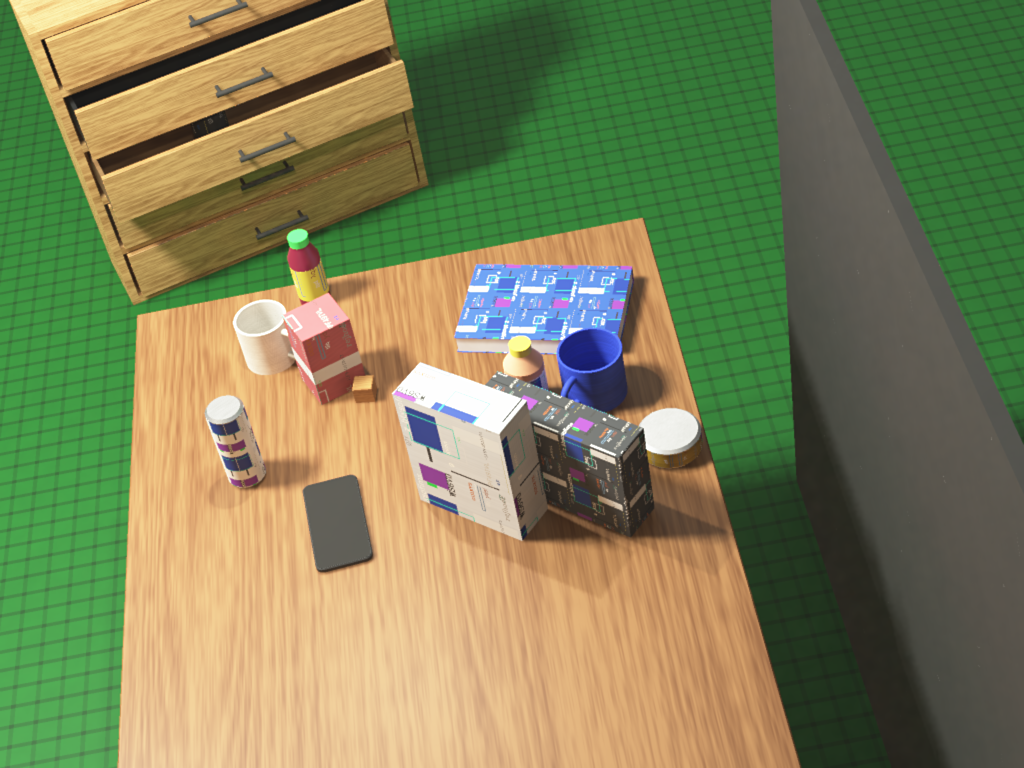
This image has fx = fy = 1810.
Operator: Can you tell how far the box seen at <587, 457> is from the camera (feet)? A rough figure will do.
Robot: 7 feet
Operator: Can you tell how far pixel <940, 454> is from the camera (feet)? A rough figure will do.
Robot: 7 feet
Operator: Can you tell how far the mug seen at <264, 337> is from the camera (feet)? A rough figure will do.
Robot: 9 feet
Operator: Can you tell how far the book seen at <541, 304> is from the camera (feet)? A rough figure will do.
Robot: 9 feet
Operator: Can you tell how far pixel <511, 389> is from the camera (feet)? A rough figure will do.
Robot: 8 feet
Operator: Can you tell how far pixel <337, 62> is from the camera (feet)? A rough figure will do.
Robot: 12 feet
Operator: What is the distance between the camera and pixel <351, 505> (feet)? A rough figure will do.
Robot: 8 feet
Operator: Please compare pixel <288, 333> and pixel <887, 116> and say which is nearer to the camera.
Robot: pixel <288, 333>
